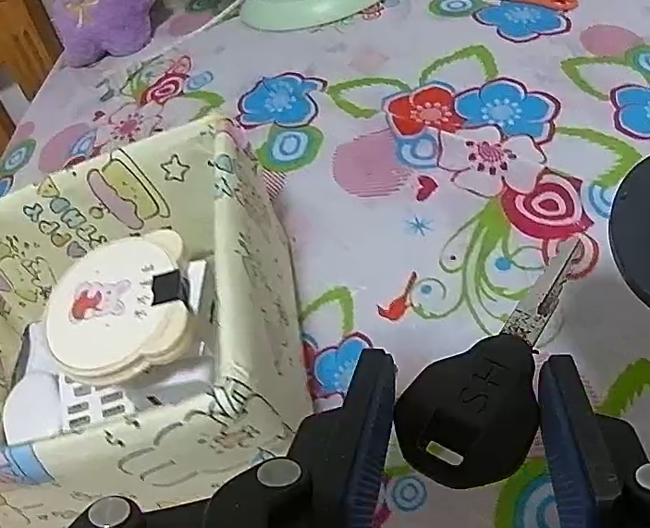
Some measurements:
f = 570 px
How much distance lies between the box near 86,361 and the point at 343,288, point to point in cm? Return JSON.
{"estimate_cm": 14.0}

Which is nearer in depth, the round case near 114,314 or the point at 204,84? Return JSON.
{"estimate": "round case near 114,314"}

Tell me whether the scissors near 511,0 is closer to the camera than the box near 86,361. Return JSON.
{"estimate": false}

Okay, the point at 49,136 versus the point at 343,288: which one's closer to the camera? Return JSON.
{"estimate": "point at 343,288"}

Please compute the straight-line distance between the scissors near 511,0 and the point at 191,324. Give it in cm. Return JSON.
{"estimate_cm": 40.5}

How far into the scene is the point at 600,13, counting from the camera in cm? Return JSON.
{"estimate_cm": 41.0}

